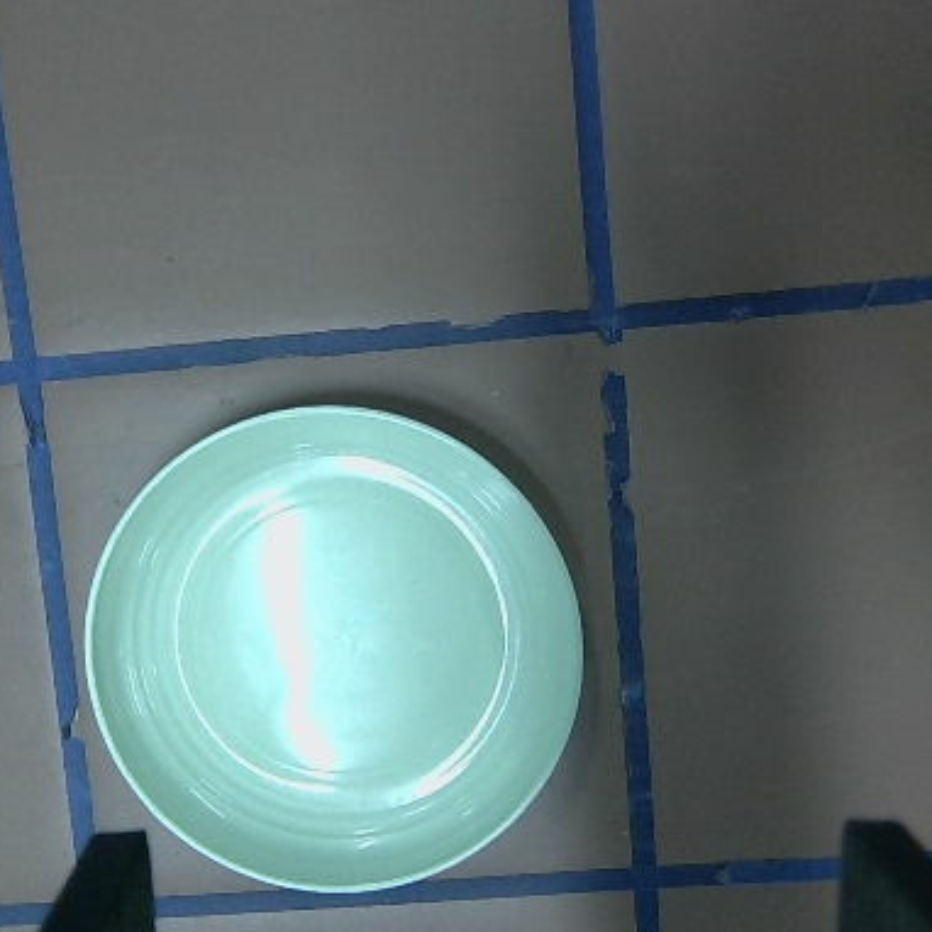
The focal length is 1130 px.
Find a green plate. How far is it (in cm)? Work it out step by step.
Position in the image: (335, 642)
Opposite edges: (86, 648), (581, 648)
Span in the image = 581 − 86 = 495 px
Real span ≈ 20.9 cm
Distance from the camera = focal length × real span / span in the image = 1130 × 20.9 / 495 = 47.7 cm
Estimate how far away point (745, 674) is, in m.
0.480
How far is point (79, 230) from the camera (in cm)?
47.1
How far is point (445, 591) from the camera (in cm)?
47.9
